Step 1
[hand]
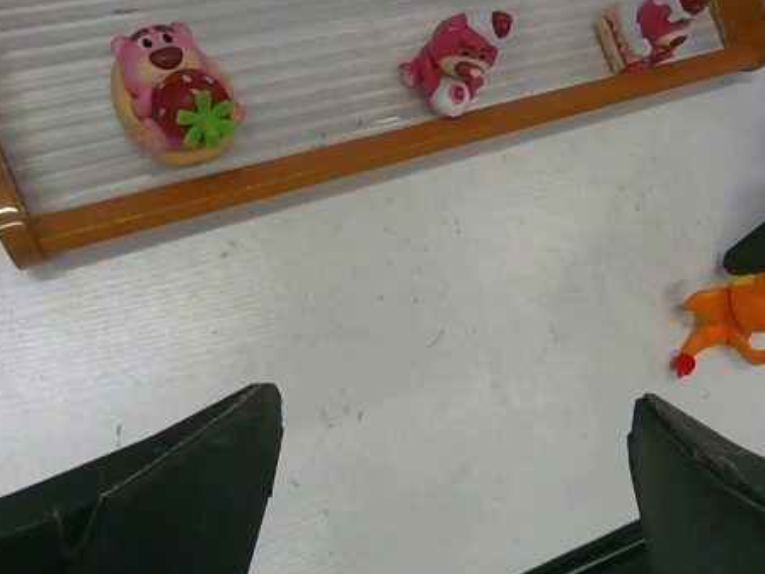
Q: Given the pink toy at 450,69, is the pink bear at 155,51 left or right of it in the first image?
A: left
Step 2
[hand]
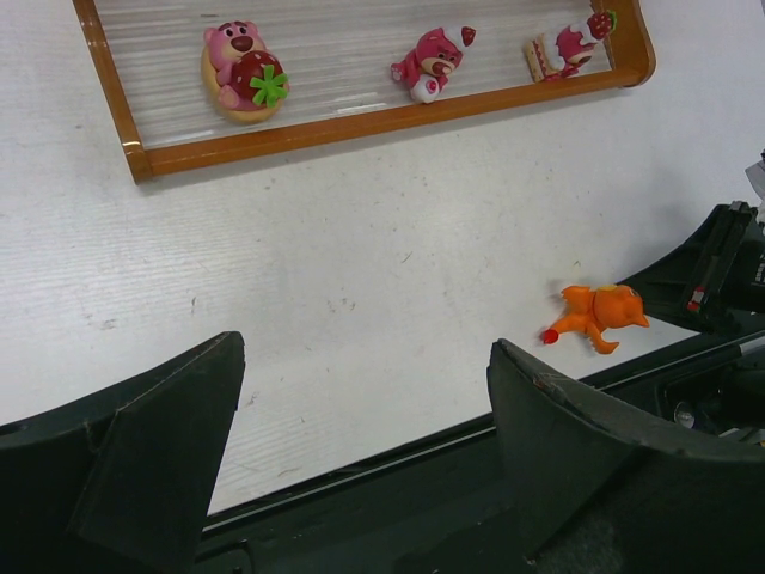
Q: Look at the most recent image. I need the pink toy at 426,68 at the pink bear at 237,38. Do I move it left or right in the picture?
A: left
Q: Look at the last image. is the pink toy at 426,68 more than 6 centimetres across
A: no
